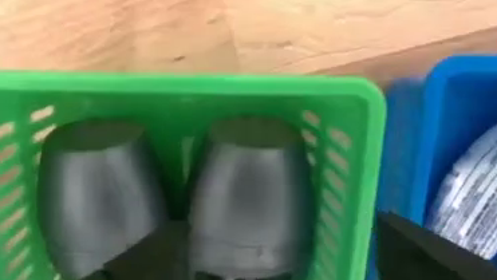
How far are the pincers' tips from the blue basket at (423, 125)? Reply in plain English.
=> About 6 cm straight-line.
